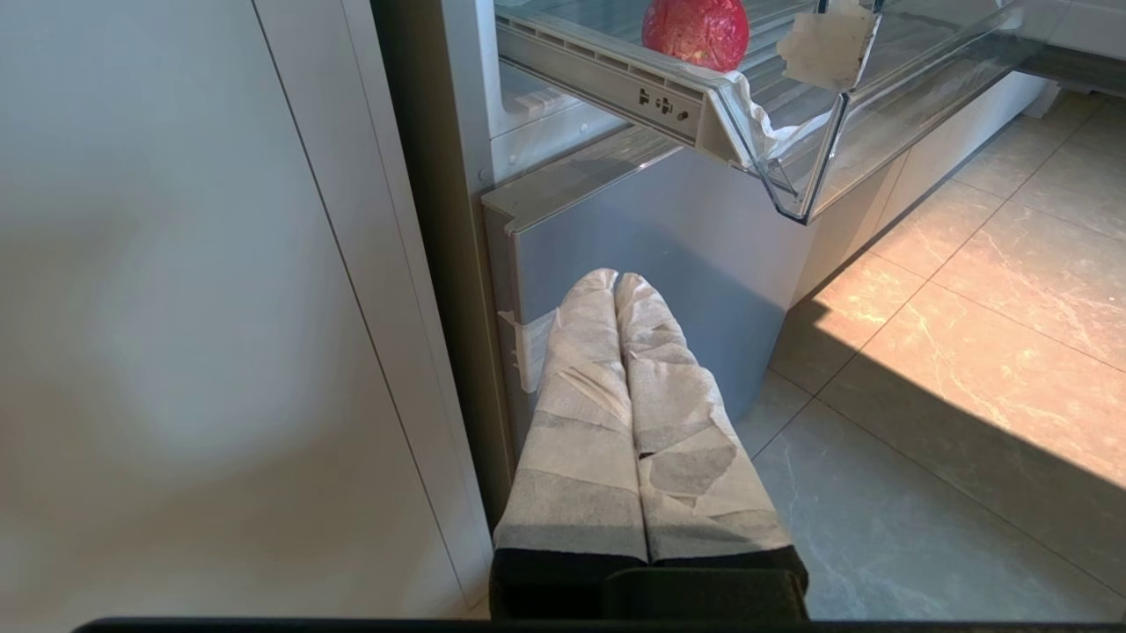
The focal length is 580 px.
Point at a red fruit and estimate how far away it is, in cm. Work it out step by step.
Position in the image: (693, 29)
Edge pixels: (642, 36), (749, 36)
Size in pixels = 749 - 642 = 107 px
Physical size ≈ 7.6 cm
Depth = focal length · physical size / size in pixels = 580 · 7.6 / 107 = 41.2 cm
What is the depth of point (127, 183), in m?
0.290
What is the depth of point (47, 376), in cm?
31.1
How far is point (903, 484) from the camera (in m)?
1.130
